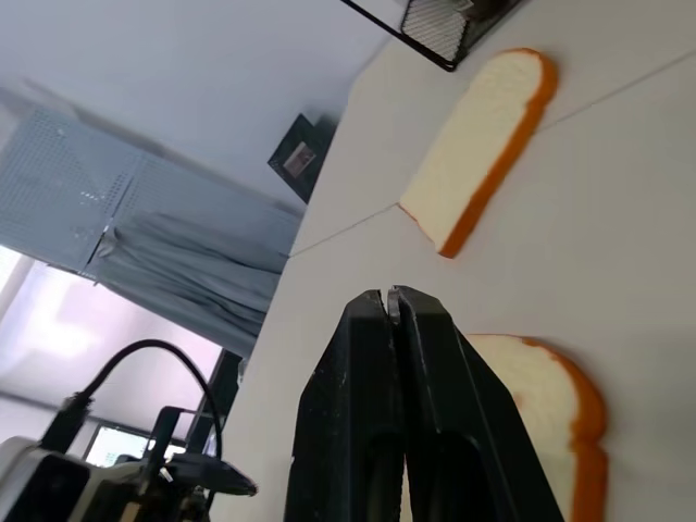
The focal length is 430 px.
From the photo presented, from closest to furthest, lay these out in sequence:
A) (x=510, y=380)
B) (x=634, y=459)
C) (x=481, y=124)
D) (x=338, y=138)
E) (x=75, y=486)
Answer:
(x=634, y=459)
(x=510, y=380)
(x=75, y=486)
(x=481, y=124)
(x=338, y=138)

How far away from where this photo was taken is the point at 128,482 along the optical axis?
243mm

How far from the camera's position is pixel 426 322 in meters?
0.075

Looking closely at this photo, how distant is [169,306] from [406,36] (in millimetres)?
1220

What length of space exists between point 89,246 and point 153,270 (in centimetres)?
20.6

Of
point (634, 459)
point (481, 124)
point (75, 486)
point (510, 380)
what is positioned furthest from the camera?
point (481, 124)

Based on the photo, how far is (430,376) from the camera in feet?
0.213

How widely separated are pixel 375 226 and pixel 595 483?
0.312 meters

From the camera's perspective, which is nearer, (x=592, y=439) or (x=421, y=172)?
(x=592, y=439)

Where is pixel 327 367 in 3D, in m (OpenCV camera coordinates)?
(-0.003, 0.018, 0.072)

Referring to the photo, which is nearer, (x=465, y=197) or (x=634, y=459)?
(x=634, y=459)

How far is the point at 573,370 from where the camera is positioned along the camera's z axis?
0.159 metres

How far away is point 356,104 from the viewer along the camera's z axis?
0.749 meters

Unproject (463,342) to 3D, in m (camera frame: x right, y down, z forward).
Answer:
(0.021, 0.014, 0.074)

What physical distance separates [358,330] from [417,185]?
0.288 m

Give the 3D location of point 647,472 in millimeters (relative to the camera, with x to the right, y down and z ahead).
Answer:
(94, 66, 132)

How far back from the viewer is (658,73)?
19.2 cm

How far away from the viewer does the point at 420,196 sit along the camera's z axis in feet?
1.096

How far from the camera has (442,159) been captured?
1.061 feet

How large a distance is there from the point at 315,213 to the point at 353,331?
0.614 meters

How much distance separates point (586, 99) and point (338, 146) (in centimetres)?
53.5

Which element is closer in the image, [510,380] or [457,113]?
[510,380]

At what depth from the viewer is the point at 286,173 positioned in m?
1.224
